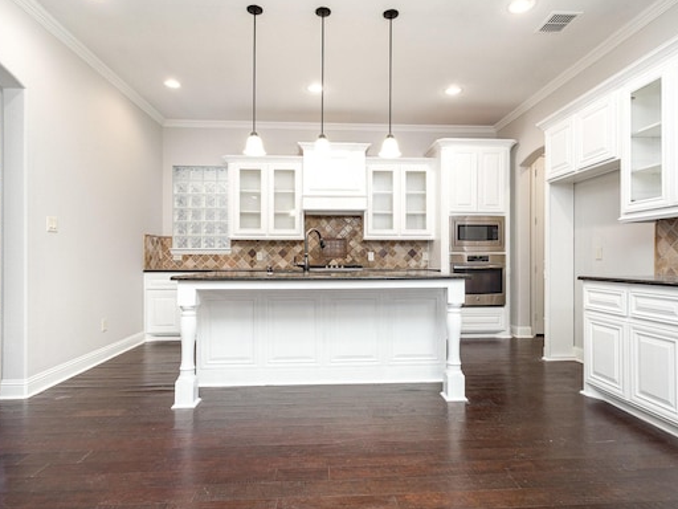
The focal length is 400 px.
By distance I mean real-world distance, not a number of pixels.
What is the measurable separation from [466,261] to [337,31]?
309 centimetres

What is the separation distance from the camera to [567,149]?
3.73 metres

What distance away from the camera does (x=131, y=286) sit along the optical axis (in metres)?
4.75

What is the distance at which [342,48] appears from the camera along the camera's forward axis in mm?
3717

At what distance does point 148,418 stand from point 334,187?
3.57 m

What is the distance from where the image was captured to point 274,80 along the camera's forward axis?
171 inches

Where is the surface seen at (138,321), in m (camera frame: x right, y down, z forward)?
(-2.45, 0.82, 4.93)

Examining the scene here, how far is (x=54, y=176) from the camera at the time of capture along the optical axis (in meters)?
3.33

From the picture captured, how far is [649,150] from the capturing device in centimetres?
288

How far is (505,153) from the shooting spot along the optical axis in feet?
17.1

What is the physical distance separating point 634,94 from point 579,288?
6.15 feet

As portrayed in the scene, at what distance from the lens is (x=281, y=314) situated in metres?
3.22

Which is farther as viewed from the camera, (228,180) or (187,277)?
(228,180)

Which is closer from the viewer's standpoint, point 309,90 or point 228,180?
point 309,90

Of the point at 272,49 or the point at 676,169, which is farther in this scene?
the point at 272,49

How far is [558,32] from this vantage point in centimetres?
345

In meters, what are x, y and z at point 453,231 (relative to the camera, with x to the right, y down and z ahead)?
(1.46, -0.29, 5.15)

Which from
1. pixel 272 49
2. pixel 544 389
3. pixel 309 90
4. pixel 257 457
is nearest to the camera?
pixel 257 457

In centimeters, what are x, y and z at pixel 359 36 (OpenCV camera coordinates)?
(18, -187, 350)

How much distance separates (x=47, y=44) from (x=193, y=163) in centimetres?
251

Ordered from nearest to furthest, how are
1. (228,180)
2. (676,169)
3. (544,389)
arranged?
(676,169) → (544,389) → (228,180)

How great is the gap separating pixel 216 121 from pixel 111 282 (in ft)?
8.72

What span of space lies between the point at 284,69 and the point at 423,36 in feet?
4.65
